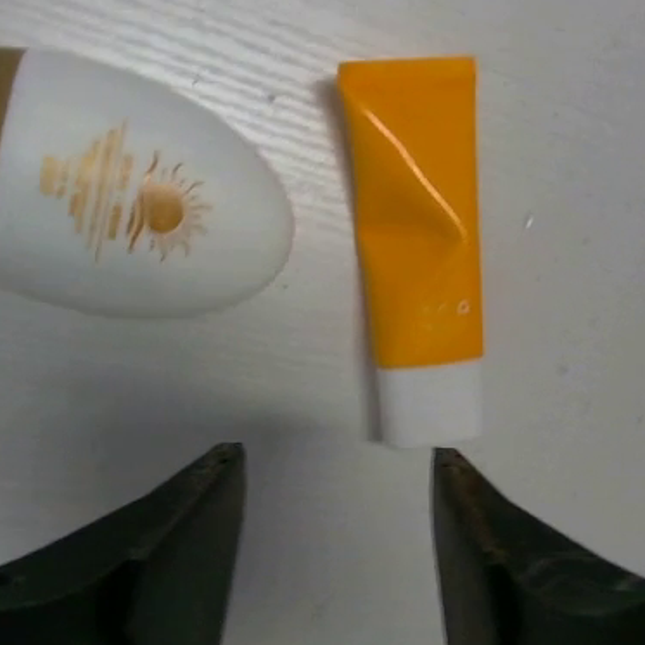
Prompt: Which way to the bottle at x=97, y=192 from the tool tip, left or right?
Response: left

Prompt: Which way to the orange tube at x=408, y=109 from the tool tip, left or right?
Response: right

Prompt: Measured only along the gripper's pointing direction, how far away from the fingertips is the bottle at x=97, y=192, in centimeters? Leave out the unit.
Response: 5.9

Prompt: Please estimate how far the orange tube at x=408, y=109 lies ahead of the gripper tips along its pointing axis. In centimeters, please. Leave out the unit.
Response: 9.7

